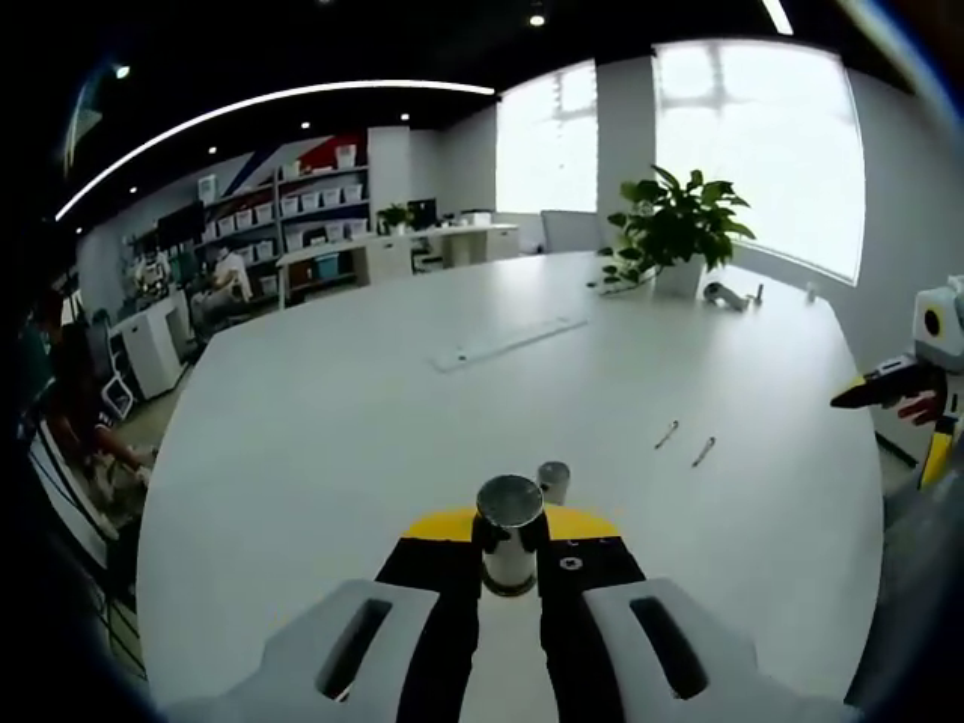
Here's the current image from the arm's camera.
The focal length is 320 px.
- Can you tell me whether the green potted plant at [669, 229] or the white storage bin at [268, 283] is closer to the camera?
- The green potted plant.
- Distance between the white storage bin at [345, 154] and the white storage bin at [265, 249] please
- 72.9 in.
